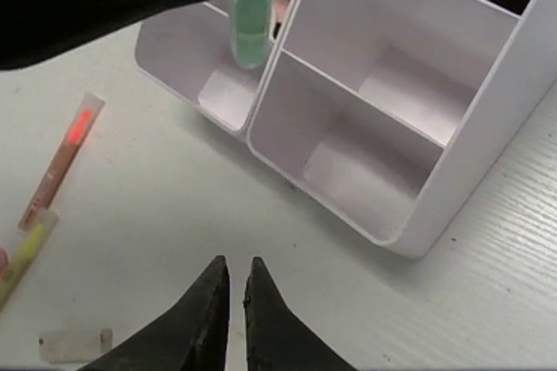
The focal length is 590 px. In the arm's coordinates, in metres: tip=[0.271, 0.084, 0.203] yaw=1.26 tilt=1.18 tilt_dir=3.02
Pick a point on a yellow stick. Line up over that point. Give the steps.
Yellow stick: pixel (27, 251)
Where the gripper would land: (399, 317)
Offset right in the picture ≈ -0.273 m
Offset up in the picture ≈ 0.052 m
Picture right, in the arm's axes = (cos(yaw), sin(yaw)) = (cos(1.26), sin(1.26)) = (0.306, 0.952)
Picture up, in the arm's axes = (-sin(yaw), cos(yaw)) = (-0.952, 0.306)
Move = offset right * picture right + offset up * picture up = -0.273 * (0.306, 0.952) + 0.052 * (-0.952, 0.306) = (-0.133, -0.244) m
New position = tip + move = (0.271, 0.084) + (-0.133, -0.244) = (0.138, -0.160) m
Length of the move = sqrt((-0.133)^2 + (-0.244)^2) = 0.278 m
Lined up to begin with (within 0.02 m)? 0.278 >= 0.02, so no
